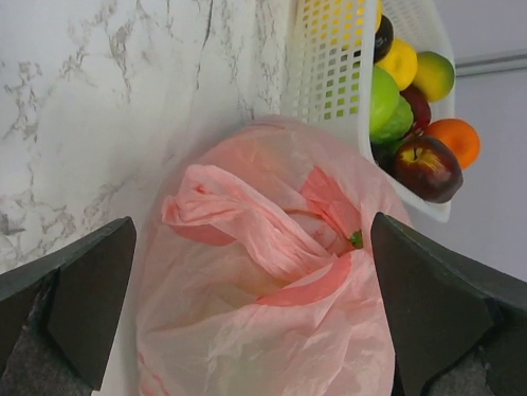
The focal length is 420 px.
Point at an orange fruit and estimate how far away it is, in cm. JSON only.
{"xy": [455, 133], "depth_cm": 54.9}
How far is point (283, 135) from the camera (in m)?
0.300
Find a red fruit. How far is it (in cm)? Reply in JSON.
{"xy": [413, 95], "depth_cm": 57.3}
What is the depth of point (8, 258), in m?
0.211
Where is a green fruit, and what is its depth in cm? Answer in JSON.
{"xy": [399, 130], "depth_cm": 51.8}
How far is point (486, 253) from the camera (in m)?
0.690
